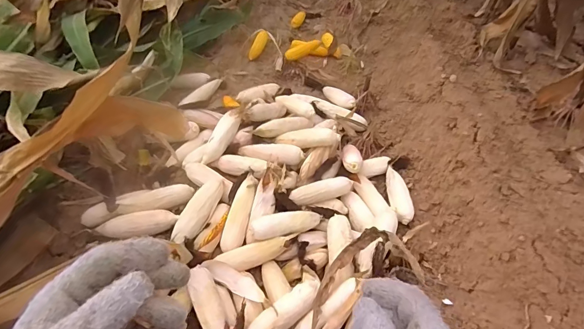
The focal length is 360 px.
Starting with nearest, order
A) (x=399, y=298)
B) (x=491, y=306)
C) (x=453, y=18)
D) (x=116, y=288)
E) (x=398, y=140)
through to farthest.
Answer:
(x=116, y=288), (x=399, y=298), (x=491, y=306), (x=398, y=140), (x=453, y=18)

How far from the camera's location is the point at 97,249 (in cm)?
28.1

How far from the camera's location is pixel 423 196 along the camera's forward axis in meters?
1.043

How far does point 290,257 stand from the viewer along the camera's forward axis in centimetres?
89.5

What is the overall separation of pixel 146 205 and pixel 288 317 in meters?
0.469

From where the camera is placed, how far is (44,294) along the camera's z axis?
9.92 inches

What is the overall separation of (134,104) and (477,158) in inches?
36.86

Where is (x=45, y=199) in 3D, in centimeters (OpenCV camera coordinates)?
(-65.9, 9.4, 95.3)

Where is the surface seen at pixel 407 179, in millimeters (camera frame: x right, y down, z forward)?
(358, 45, 1104)

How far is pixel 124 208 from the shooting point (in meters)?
0.934

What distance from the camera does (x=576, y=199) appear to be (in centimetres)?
104.2

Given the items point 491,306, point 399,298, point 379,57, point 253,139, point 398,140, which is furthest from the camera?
point 379,57

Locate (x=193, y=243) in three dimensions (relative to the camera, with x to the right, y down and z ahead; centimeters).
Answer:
(-23.6, 18.8, 85.6)

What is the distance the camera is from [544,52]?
5.300 feet

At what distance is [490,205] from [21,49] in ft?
4.583

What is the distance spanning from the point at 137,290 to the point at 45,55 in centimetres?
124.5

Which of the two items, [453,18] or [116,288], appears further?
[453,18]

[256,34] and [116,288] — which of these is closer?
[116,288]

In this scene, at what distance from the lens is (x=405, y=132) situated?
1247 millimetres

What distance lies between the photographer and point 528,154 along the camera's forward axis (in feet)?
3.881

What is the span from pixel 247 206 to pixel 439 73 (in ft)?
3.079

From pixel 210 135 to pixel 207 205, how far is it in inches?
11.31

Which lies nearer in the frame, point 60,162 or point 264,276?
point 264,276
